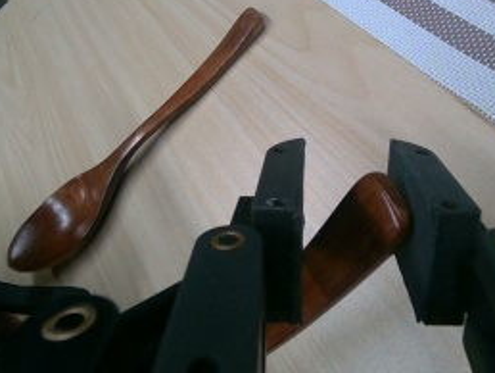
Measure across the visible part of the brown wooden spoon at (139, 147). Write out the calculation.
Actual size: about 17.9 cm
Opposite edges: (17, 270), (264, 23)
Apparent size = sqrt((264 - 17)^2 + (270 - 23)^2) = 349 px
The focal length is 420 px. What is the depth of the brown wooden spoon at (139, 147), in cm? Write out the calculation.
Depth = focal length * actual size / apparent size = 420 * 17.9 / 349 = 21.5 cm
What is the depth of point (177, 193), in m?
0.204
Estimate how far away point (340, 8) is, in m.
0.195
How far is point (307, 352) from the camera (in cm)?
15.0
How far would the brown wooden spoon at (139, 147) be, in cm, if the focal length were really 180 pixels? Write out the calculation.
Depth = focal length * actual size / apparent size = 180 * 17.9 / 349 = 9.2 cm
